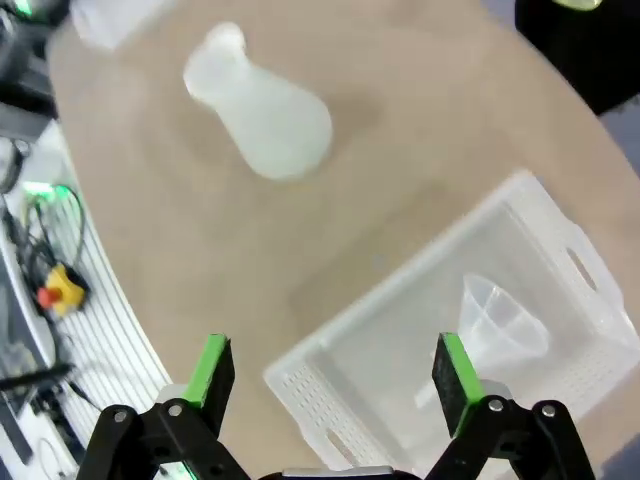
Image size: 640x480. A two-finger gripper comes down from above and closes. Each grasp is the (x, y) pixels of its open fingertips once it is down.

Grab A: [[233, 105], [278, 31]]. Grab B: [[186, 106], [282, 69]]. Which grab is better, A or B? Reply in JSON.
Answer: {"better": "B", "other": "finger_hits_object"}

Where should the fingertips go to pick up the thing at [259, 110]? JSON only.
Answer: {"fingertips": [[214, 128], [256, 51]]}

